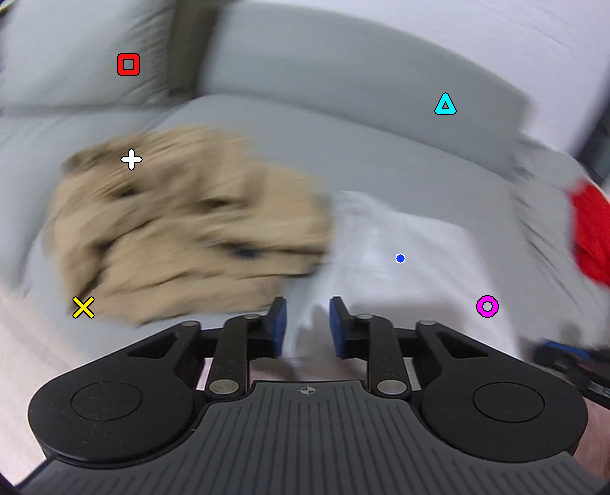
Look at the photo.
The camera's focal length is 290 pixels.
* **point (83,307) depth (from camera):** 184 millimetres
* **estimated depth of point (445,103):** 591 millimetres
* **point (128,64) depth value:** 429 millimetres
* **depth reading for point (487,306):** 281 millimetres
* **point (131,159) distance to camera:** 301 millimetres
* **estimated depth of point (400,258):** 302 millimetres
